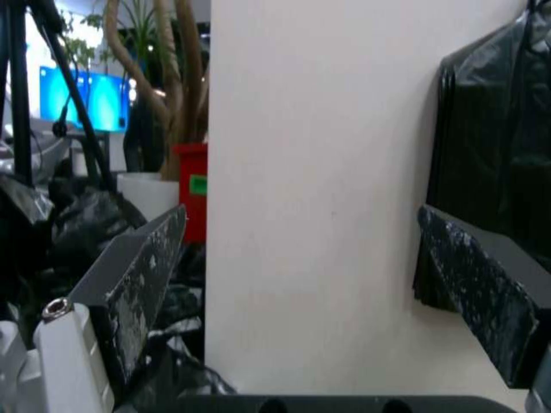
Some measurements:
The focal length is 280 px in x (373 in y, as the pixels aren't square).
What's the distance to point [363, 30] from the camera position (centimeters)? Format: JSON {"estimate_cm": 50.8}
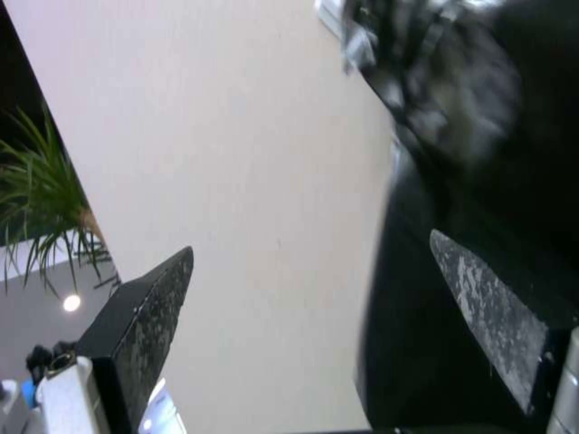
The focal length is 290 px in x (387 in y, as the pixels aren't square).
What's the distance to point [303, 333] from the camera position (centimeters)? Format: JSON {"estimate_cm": 28.6}
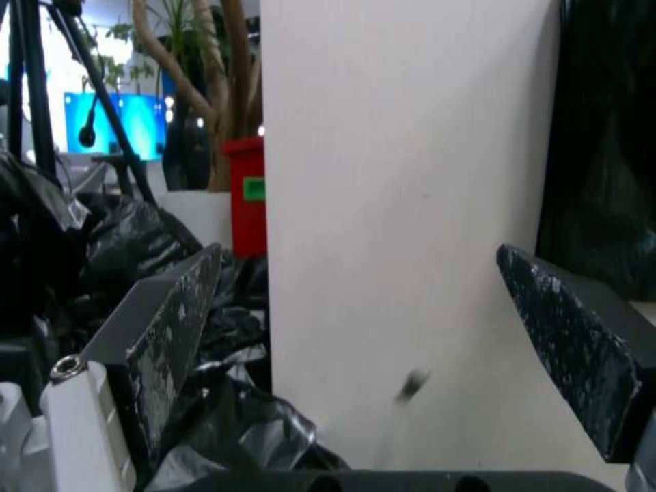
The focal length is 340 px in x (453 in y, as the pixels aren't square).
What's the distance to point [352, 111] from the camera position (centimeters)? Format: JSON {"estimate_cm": 53.9}
